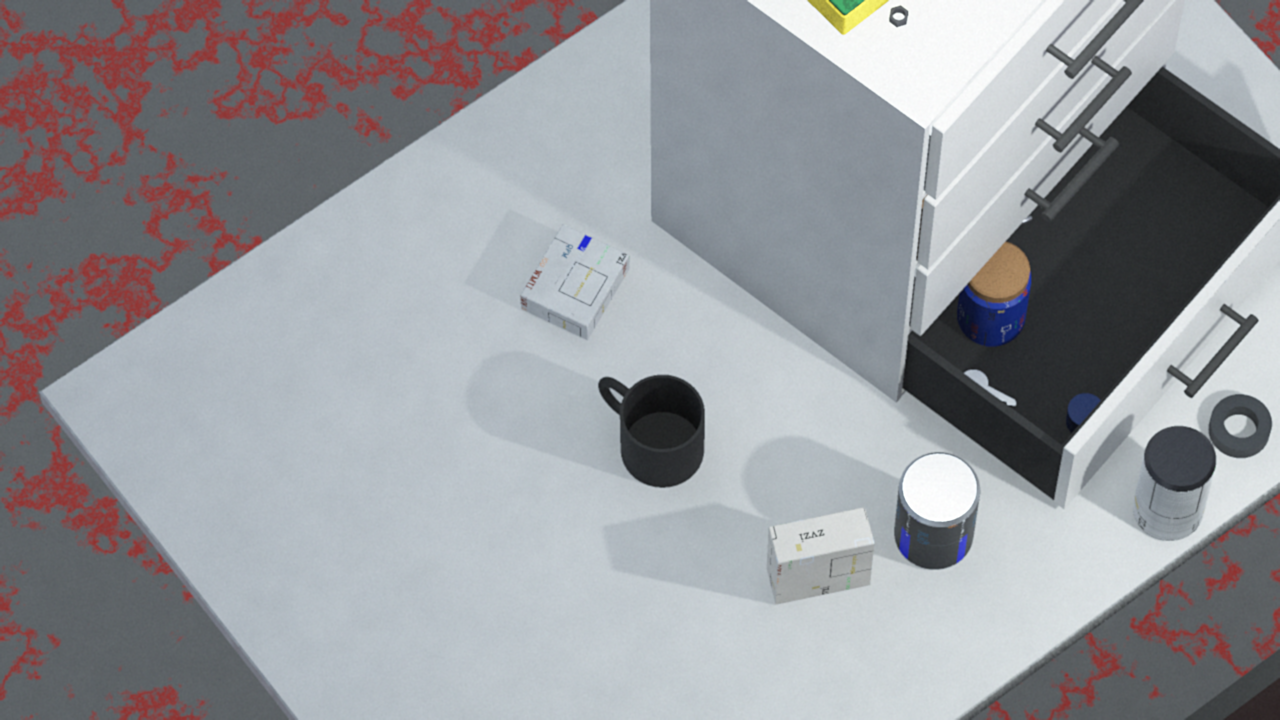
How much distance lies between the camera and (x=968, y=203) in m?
4.204

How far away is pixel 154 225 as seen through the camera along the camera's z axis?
5.617 metres

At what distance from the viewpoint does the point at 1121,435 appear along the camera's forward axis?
443.3cm

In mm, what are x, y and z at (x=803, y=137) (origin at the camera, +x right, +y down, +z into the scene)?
(143, -195, 4173)

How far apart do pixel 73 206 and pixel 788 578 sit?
61.41 inches

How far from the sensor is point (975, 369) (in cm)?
448.8

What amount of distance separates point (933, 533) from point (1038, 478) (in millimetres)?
144

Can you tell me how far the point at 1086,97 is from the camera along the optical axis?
431.7cm

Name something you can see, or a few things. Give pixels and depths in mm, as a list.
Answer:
- box [575,282]: 4505 mm
- can [936,510]: 4318 mm

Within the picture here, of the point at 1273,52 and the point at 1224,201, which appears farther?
the point at 1273,52

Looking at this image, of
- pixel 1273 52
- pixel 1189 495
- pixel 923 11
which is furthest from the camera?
pixel 1273 52

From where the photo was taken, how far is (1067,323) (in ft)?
14.790

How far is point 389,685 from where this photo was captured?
171.90 inches

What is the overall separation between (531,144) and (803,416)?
38.7 centimetres

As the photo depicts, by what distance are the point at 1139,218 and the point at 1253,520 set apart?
3.201ft

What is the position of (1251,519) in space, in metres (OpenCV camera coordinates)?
(0.698, 0.182, 5.450)

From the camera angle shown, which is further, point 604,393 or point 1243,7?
point 1243,7

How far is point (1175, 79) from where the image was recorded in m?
4.505
